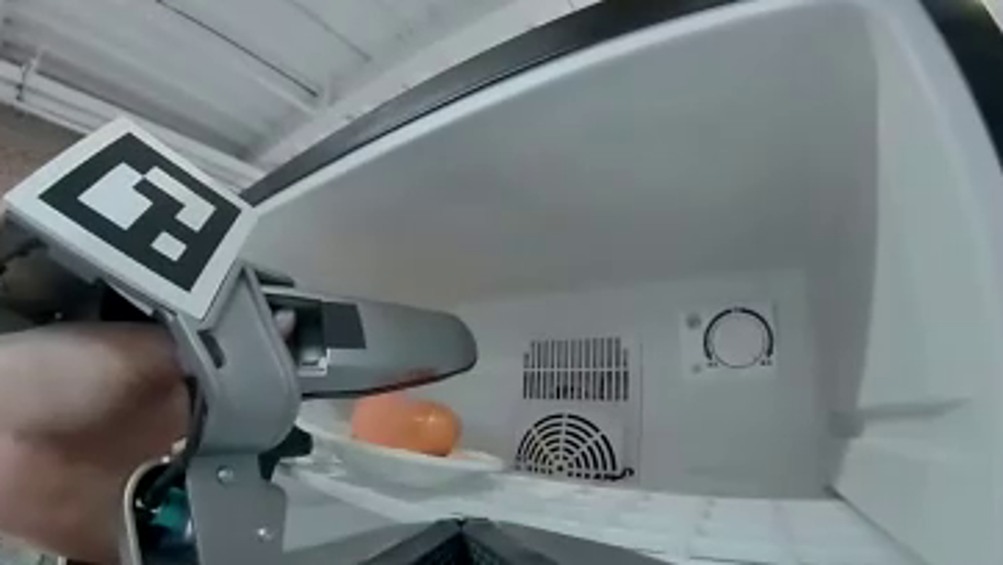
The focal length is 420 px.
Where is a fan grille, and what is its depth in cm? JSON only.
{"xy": [563, 447], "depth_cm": 29.5}
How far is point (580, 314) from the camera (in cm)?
32.1
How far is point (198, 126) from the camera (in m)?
2.554
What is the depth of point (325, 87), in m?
2.244
